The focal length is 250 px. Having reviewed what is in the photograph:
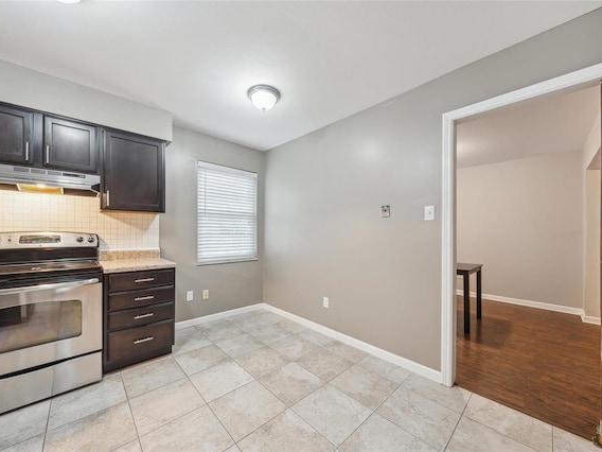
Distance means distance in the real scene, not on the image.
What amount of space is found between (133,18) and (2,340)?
232cm

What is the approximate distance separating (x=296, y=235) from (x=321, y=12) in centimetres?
246

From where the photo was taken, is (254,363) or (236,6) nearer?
(236,6)

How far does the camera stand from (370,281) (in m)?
2.65

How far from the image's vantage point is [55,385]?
1.83 m

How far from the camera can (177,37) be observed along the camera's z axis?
5.51 ft

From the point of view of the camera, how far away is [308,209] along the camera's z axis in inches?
131

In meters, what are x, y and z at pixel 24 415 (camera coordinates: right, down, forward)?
(-1.87, 1.28, 1.64)

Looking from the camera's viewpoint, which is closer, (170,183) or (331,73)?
(331,73)

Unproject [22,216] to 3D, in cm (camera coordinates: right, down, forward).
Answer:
(-244, -8, 212)

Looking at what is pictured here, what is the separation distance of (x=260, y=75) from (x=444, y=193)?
1812 millimetres

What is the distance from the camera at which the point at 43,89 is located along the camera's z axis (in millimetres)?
2040

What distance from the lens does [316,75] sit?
6.95 feet

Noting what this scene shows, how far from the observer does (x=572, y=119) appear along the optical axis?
9.61ft

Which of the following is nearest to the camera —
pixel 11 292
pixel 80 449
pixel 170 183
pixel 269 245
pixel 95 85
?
pixel 80 449

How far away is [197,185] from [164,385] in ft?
7.49

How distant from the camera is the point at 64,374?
1.86 meters

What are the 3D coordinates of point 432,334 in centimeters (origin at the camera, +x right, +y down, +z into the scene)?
(112, 92, 217)

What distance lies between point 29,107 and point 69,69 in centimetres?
45

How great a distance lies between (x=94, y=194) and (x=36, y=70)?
1.07 m

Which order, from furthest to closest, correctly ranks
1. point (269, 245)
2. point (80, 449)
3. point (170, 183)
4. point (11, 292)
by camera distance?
point (269, 245)
point (170, 183)
point (11, 292)
point (80, 449)

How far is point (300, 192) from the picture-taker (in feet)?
11.4
